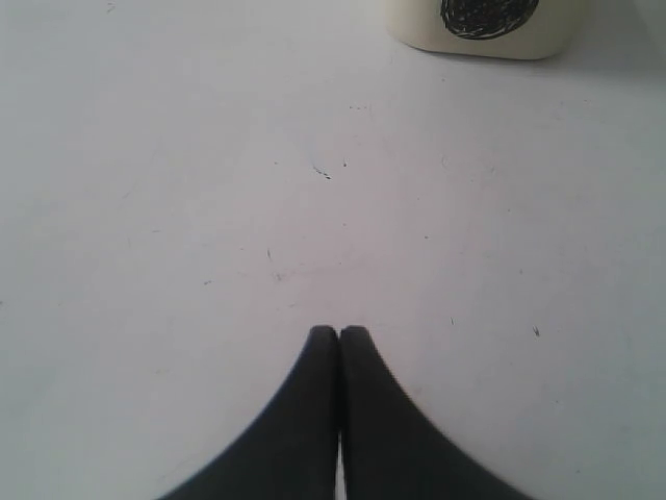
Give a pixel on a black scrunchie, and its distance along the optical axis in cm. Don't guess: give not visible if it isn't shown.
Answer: not visible
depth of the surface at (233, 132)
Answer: 33 cm
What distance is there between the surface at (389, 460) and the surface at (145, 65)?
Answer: 37 cm
